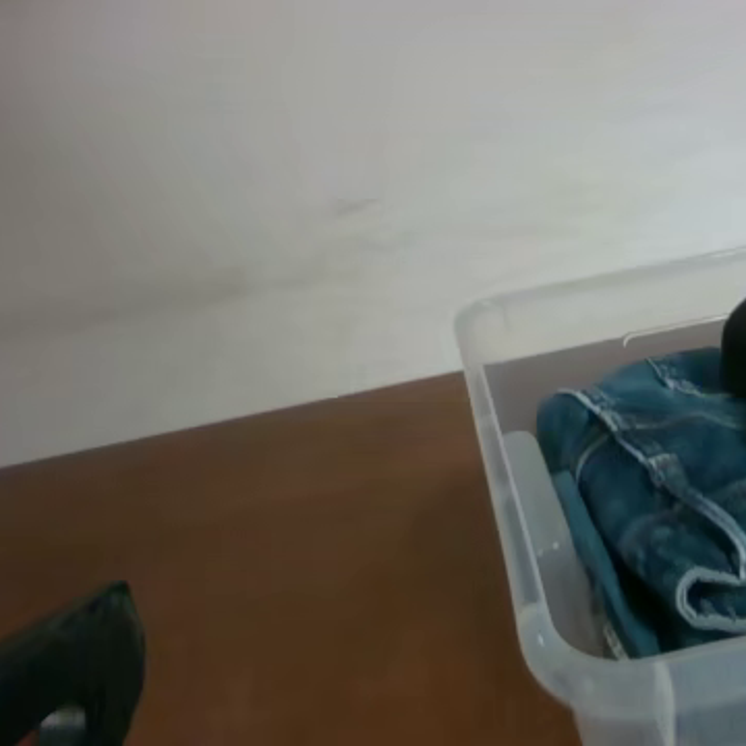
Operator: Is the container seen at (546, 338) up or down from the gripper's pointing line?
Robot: Down
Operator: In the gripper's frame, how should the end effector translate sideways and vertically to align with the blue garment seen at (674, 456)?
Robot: 8.5 centimetres to the right and 8.2 centimetres down
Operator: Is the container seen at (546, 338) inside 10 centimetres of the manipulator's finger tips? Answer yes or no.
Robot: No
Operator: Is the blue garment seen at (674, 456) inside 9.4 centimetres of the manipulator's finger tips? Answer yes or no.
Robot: No
